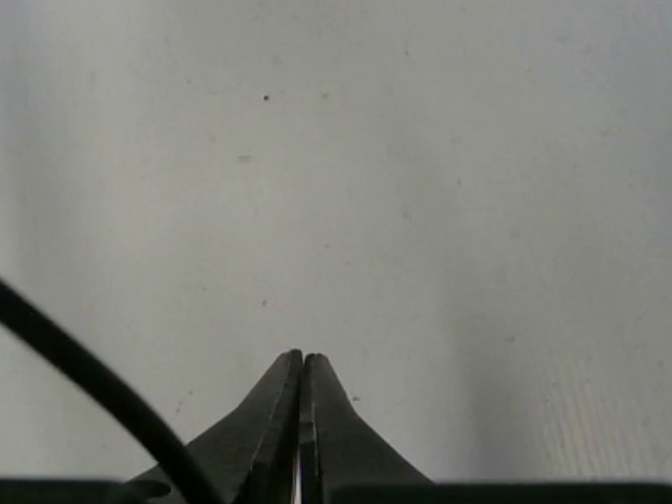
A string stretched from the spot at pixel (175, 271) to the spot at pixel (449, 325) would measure 12.1 cm.
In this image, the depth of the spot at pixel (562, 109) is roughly 26.6 cm.
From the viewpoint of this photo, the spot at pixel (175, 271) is 28.9 cm away.
